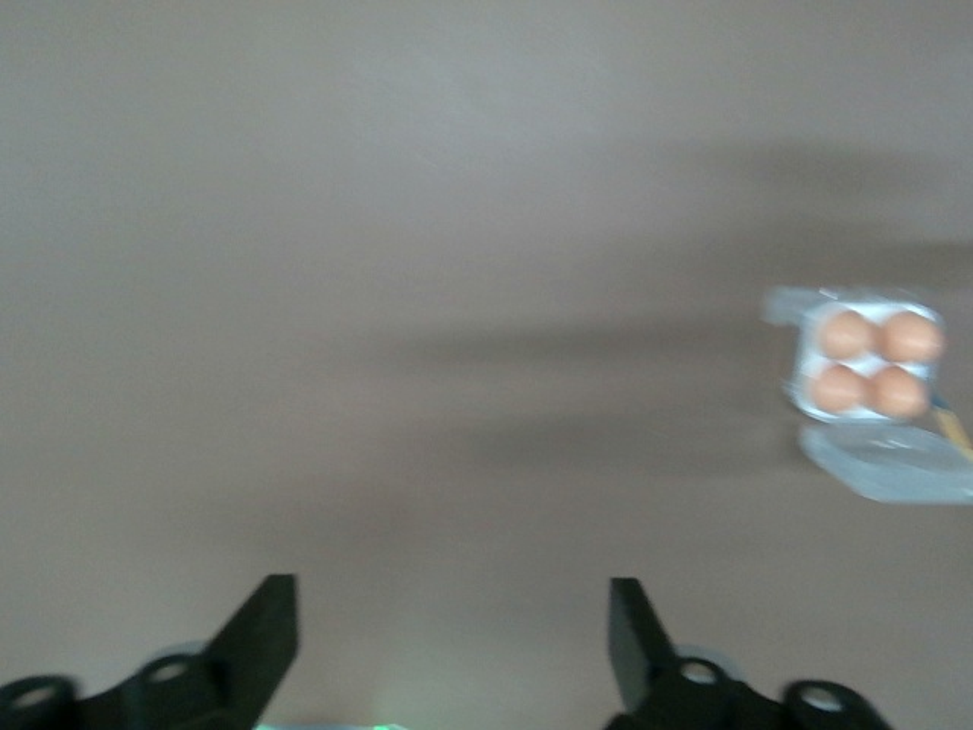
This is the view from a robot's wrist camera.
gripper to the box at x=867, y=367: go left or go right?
right
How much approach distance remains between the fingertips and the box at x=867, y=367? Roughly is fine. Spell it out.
thirty-one centimetres
